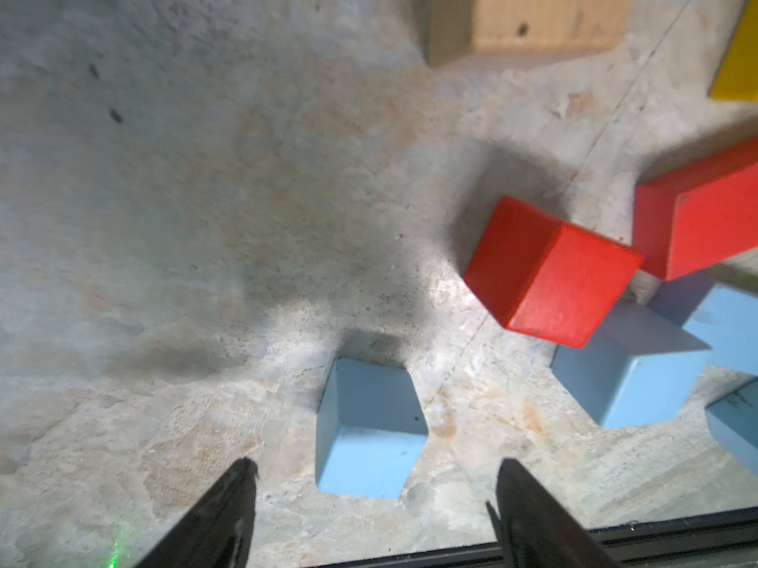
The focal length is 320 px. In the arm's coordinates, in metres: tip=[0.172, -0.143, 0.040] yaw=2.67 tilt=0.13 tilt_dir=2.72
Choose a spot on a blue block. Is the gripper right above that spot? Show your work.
Blue block: pixel (373, 429)
Spot straight below the gripper: (373, 455)
Error right in the picture: about 0.000 m
Error up in the picture: about 0.011 m
Picture right, in the arm's axes = (cos(yaw), sin(yaw)) = (cos(2.67), sin(2.67)) = (-0.891, 0.454)
Picture up, in the arm's axes = (-sin(yaw), cos(yaw)) = (-0.454, -0.891)
Move = error right * picture right + error up * picture up = 0.000 * (-0.891, 0.454) + 0.011 * (-0.454, -0.891) = (-0.005, -0.010) m
Goal = tip + move = (0.172, -0.143) + (-0.005, -0.010) = (0.167, -0.153) m
Distance to move = sqrt((-0.005)^2 + (-0.010)^2) = 0.011 m
Lined up (within 0.02 m)? 0.011 < 0.02, so yes
